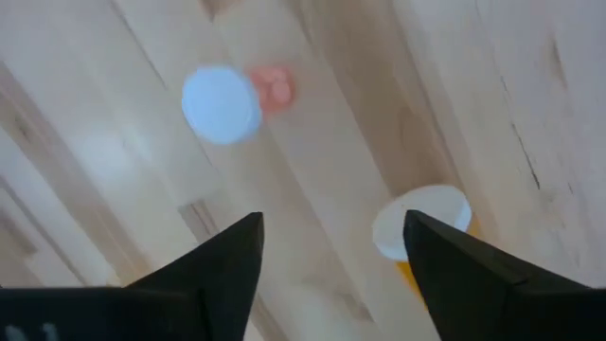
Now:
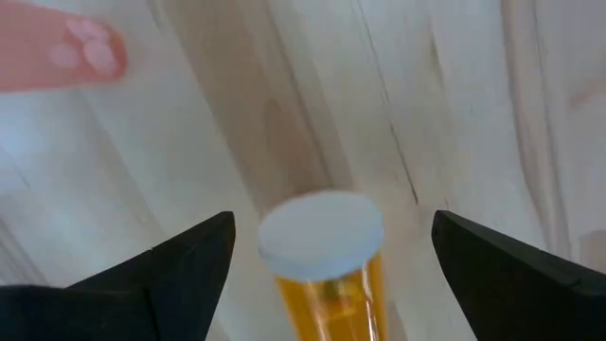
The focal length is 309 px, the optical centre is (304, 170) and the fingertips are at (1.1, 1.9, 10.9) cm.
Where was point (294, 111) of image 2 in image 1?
[423, 113]
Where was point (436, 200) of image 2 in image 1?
[558, 185]
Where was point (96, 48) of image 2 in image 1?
[279, 86]
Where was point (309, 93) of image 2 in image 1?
[435, 98]
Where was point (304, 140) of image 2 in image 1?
[432, 138]
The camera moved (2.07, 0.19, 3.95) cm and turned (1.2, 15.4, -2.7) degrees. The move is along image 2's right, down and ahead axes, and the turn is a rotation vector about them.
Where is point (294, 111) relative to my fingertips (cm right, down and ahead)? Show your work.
Same point in image 1: (423, 113)
Lens distortion: small
Corrected for the turn = (423, 113) rotated by (-1.2, -15.4, 2.7) degrees = (337, 126)
Shift in x = 337 − 294 = 43 px
Pixels from centre = 337 − 304 = 33 px
Depth = (focal length × move right − pixels from centre × move ahead) / shift = (309 × 2.07 − 33 × 3.95) / 43 = (639.63 − 130.35) / 43 = 509.28 / 43 = 11.8 cm
Right of the camera = (x − centre x) × depth / focal length = (294 − 304) × 11.8 / 309 = -0.4 cm
Down from the camera = (y − centre y) × depth / focal length = (111 − 170) × 11.8 / 309 = -2.3 cm
Offset = (right, down, depth) − fingertips = (-0.4, -2.3, 11.8) − (1.1, 1.9, 10.9) = (-1.5, -4.2, 0.9) cm
Would closing now pinch that exact spot? no
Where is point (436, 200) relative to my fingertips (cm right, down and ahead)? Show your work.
Same point in image 1: (558, 185)
Lens distortion: small
Corrected for the turn = (558, 185) rotated by (-1.2, -15.4, 2.7) degrees = (441, 197)
Shift in x = 441 − 436 = 5 px, too small to triangulate
Estimated depth ≈ 13.0 cm
Right of the camera = (x − centre x) × depth / focal length = (436 − 304) × 13.0 / 309 = 5.6 cm
Down from the camera = (y − centre y) × depth / focal length = (200 − 170) × 13.0 / 309 = 1.3 cm
Offset = (right, down, depth) − fingertips = (5.6, 1.3, 13.0) − (1.1, 1.9, 10.9) = (4.5, -0.6, 2.1) cm
Would closing now pinch that exact spot? no
